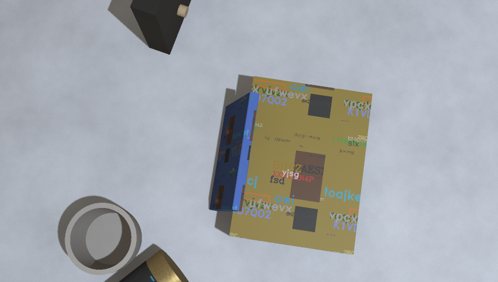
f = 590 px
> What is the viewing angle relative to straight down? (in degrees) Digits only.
10
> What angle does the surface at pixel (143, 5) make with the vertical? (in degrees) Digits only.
90
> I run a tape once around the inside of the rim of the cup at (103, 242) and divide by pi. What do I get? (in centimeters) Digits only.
5.0
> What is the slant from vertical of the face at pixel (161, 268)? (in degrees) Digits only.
66
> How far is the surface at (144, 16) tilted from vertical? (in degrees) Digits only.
0
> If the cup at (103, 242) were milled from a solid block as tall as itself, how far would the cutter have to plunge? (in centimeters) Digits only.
4.1
